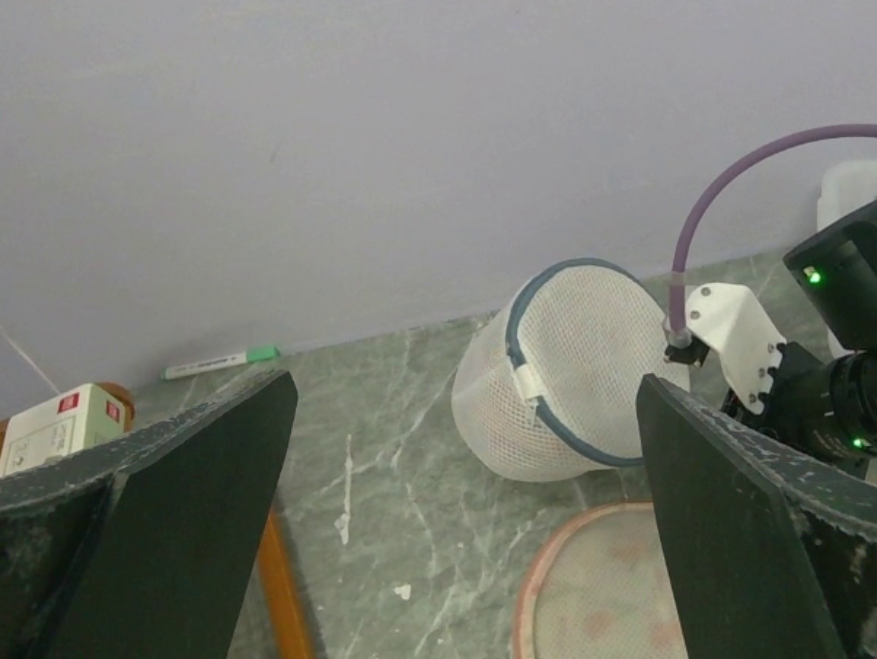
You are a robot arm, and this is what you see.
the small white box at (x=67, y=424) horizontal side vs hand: left
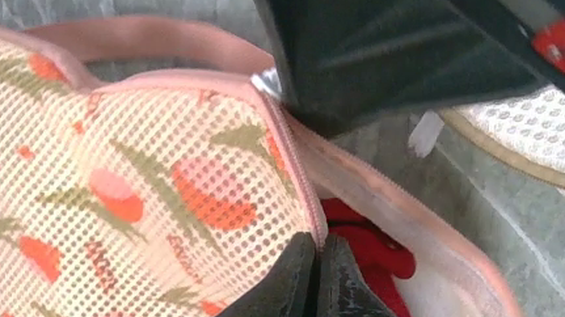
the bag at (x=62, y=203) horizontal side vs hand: left
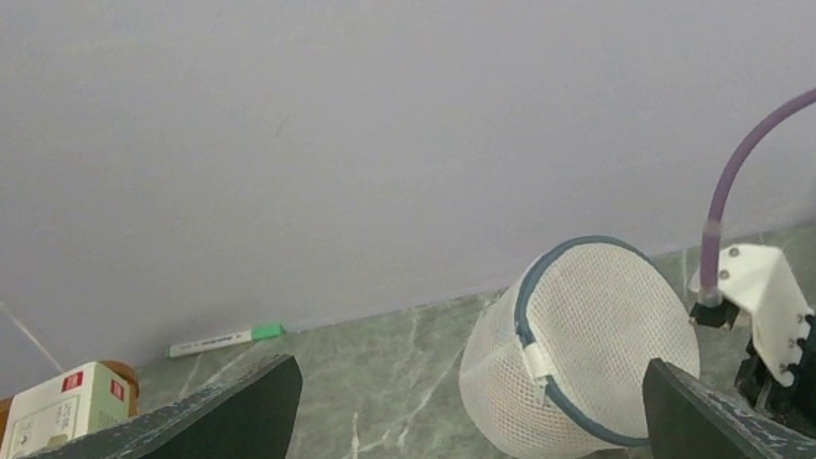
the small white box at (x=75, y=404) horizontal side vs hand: left
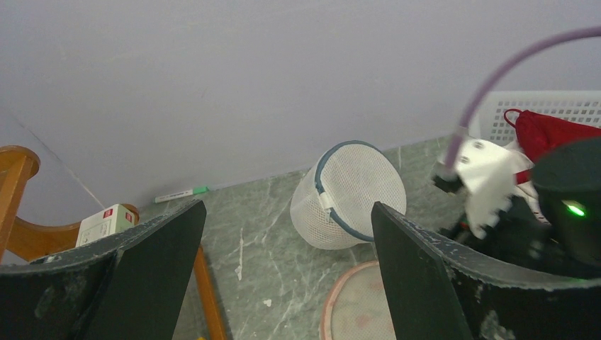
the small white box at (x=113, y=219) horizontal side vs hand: left
